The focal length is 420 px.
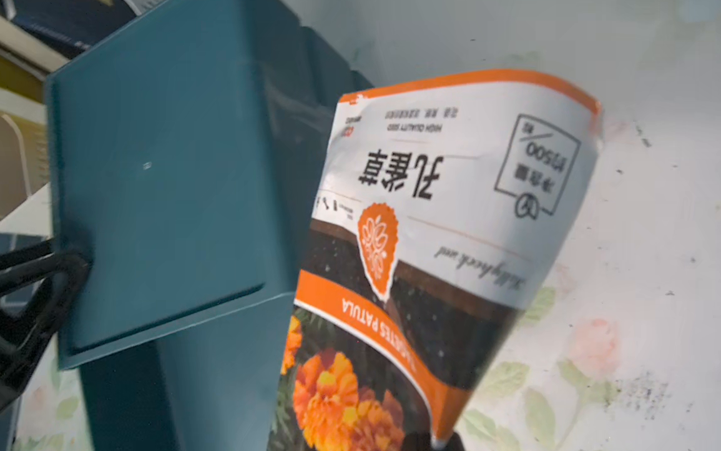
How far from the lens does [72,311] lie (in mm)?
311

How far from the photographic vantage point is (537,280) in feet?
0.267

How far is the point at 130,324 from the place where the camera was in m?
0.284

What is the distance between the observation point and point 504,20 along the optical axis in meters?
0.416

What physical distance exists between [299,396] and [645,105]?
378 millimetres

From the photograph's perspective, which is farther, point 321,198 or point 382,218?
point 321,198

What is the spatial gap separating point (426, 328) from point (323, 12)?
52.3cm

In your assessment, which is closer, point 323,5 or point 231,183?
point 231,183

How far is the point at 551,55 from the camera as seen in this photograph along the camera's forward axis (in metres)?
0.388

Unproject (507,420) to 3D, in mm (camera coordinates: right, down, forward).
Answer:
(138, 166, 378)

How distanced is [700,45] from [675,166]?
10.5cm

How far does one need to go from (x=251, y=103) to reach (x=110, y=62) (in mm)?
140

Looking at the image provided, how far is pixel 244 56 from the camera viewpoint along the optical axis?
0.260m

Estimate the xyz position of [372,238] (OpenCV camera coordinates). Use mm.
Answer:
(4, 3, 113)

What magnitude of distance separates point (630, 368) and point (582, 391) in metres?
0.045

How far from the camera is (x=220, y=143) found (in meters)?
0.261

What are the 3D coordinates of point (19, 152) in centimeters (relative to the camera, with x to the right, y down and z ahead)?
(-43.6, -9.1, 61.8)

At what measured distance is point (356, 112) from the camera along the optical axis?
0.463 ft

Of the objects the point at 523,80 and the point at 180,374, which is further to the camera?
the point at 180,374

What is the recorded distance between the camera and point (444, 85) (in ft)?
0.349

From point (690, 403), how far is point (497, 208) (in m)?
0.361

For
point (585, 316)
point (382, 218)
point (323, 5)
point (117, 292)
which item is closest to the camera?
point (382, 218)

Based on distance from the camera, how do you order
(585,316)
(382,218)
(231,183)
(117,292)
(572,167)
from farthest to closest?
(585,316), (117,292), (231,183), (382,218), (572,167)
